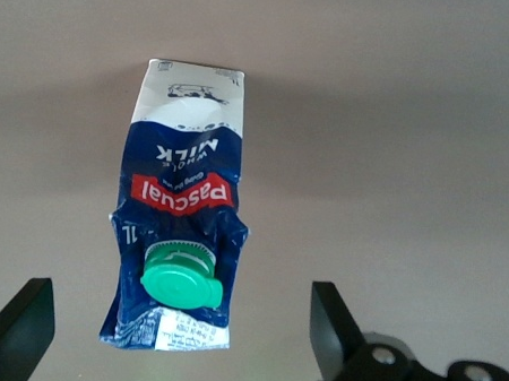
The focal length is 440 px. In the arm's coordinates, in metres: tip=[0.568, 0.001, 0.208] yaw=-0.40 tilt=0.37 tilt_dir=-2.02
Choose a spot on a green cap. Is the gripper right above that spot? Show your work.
Green cap: at (179, 275)
Going straight down, the gripper lands at: (189, 257)
Error right in the picture ≈ -0.005 m
Error up in the picture ≈ -0.006 m
Picture right, in the arm's axes = (cos(yaw), sin(yaw)) = (cos(-0.40), sin(-0.40)) = (0.921, -0.389)
Picture up, in the arm's axes = (-sin(yaw), cos(yaw)) = (0.389, 0.921)
Move = error right × picture right + error up × picture up = -0.005 × (0.921, -0.389) + (-0.006) × (0.389, 0.921) = (-0.007, -0.004) m
New position = tip + move = (0.568, 0.001) + (-0.007, -0.004) = (0.561, -0.003) m
Distance to move = √((-0.007)² + (-0.004)²) = 0.008 m
Lined up (within 0.02 m)? 0.008 < 0.02, so yes
